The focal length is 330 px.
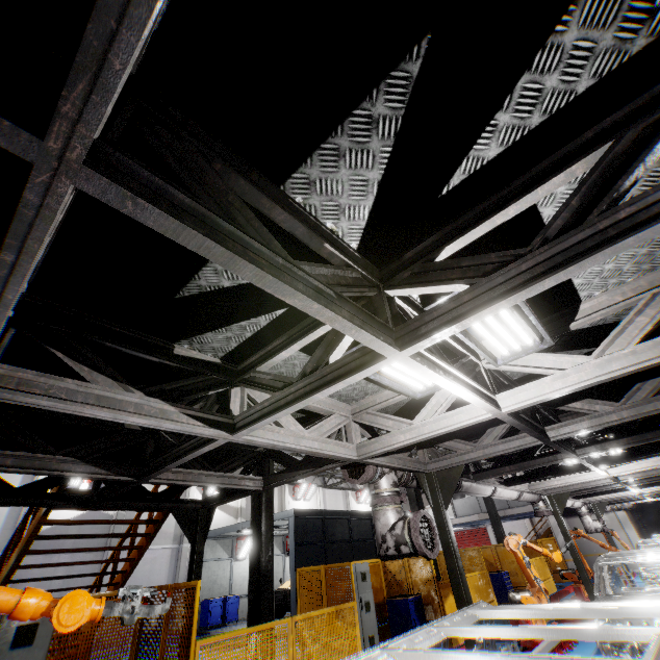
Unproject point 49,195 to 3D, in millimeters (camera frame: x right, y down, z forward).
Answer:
(-975, -468, 1154)

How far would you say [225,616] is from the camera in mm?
17342

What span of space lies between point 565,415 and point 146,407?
23.7ft

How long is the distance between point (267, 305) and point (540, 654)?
2.69 metres

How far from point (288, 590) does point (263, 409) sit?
18985 millimetres

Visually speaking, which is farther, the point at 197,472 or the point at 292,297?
the point at 197,472

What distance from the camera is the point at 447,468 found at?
5721mm

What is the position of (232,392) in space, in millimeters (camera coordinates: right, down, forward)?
(-1042, 674, 3563)

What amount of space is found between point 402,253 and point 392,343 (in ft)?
2.47

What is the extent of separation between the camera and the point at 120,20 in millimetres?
818

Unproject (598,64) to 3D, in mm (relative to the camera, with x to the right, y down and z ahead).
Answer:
(1371, -1361, 1709)

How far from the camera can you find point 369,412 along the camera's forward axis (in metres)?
4.78

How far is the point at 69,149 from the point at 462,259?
6.80ft

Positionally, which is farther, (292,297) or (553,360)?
(553,360)

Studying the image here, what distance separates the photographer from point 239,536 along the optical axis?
20436 mm

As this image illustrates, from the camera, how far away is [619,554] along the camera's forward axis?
6.84 m

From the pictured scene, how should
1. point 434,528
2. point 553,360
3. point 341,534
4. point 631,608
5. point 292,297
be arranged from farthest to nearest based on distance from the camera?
1. point 341,534
2. point 434,528
3. point 553,360
4. point 631,608
5. point 292,297

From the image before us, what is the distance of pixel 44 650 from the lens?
490 cm

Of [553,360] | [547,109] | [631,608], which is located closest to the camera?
[547,109]

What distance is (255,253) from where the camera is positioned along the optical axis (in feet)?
5.37

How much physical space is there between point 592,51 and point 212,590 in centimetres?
2424

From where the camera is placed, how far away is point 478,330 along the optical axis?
303cm

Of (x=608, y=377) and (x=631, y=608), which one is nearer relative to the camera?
(x=631, y=608)
